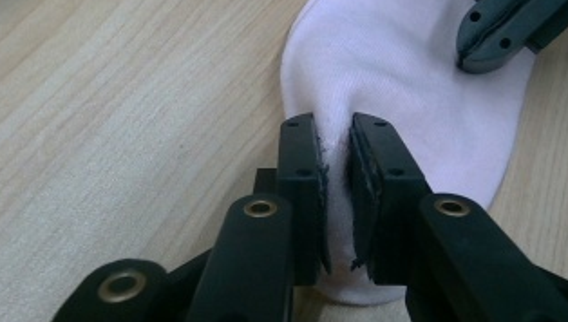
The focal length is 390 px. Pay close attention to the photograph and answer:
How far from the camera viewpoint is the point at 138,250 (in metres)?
0.099

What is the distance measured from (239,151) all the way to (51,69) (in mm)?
61

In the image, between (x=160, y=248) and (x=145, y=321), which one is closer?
(x=145, y=321)

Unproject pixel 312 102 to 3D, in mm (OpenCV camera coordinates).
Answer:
(7, -15, 101)

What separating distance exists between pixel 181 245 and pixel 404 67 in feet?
0.258

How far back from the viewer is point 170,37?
12.9cm

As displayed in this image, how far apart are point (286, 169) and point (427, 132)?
0.159ft

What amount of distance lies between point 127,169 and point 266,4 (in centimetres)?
7.6

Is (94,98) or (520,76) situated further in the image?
(520,76)

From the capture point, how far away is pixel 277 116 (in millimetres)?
121

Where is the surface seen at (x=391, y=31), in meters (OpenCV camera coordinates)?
(0.035, -0.042, 0.125)

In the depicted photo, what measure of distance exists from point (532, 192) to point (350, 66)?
7.3 cm

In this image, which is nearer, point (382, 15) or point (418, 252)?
point (418, 252)

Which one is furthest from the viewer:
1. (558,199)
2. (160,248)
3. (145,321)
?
(558,199)

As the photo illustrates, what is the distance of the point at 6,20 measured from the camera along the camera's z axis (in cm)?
12.4

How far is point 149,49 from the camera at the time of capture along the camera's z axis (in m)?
0.126

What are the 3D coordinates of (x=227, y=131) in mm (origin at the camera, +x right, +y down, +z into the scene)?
(-17, -9, 116)

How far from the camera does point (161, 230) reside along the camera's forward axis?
102 millimetres

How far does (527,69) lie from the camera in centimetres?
14.1

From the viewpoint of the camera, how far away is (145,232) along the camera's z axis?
10.1 cm

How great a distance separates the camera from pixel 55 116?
0.112 meters

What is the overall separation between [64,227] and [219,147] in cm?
4.3

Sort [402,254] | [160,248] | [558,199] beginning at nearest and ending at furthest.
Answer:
[402,254], [160,248], [558,199]
